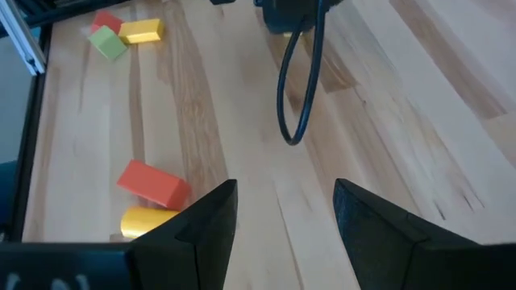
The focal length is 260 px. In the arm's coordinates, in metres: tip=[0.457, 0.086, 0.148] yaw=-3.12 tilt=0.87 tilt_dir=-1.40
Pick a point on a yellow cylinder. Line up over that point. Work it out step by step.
Yellow cylinder: pixel (146, 221)
Spot straight below the gripper: (303, 244)
Offset right in the image ≈ -0.142 m
Offset up in the image ≈ 0.017 m
Image right, in the arm's axes = (cos(yaw), sin(yaw)) = (cos(-3.12), sin(-3.12)) = (-1.000, -0.022)
Image up, in the arm's axes = (-sin(yaw), cos(yaw)) = (0.022, -1.000)
Move = offset right × image right + offset up × image up = -0.142 × (-1.000, -0.022) + 0.017 × (0.022, -1.000) = (0.142, -0.014) m
Target = tip + move = (0.457, 0.086) + (0.142, -0.014) = (0.599, 0.072) m
Length of the move = √(0.142² + (-0.014)²) = 0.143 m
Lined up to begin with (within 0.02 m)? 0.143 ≥ 0.02, so no
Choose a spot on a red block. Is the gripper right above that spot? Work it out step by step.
Red block: pixel (154, 184)
Spot straight below the gripper: (303, 244)
Offset right in the image ≈ -0.137 m
Offset up in the image ≈ 0.052 m
Image right, in the arm's axes = (cos(yaw), sin(yaw)) = (cos(-3.12), sin(-3.12)) = (-1.000, -0.022)
Image up, in the arm's axes = (-sin(yaw), cos(yaw)) = (0.022, -1.000)
Move = offset right × image right + offset up × image up = -0.137 × (-1.000, -0.022) + 0.052 × (0.022, -1.000) = (0.138, -0.049) m
Target = tip + move = (0.457, 0.086) + (0.138, -0.049) = (0.595, 0.037) m
Length of the move = √(0.138² + (-0.049)²) = 0.146 m
Lined up (within 0.02 m)? 0.146 ≥ 0.02, so no
